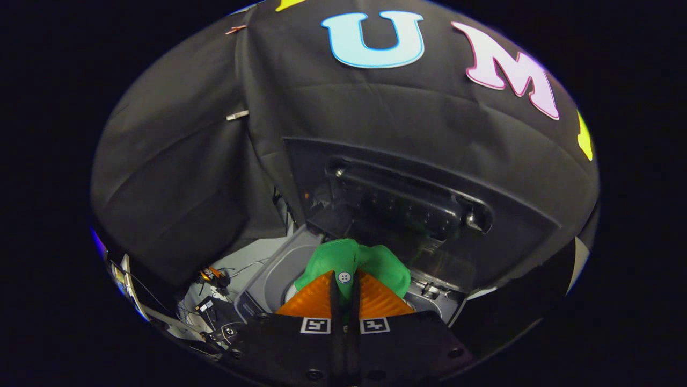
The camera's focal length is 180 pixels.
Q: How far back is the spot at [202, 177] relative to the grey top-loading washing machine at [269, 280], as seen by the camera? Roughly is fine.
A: Around 0.34m, I think.
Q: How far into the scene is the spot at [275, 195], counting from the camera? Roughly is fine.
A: I'd estimate 1.00m.
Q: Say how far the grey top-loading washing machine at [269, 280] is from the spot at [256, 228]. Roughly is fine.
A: I get 0.92m.
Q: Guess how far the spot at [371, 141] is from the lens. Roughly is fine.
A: 0.55m or so.
